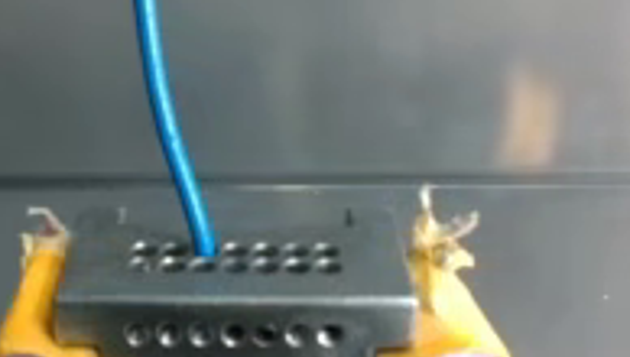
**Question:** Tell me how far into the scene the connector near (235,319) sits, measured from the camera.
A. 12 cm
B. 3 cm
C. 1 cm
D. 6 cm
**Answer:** A

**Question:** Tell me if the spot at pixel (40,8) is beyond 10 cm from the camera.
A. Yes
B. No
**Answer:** A

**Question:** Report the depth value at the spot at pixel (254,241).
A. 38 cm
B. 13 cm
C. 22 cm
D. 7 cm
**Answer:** B

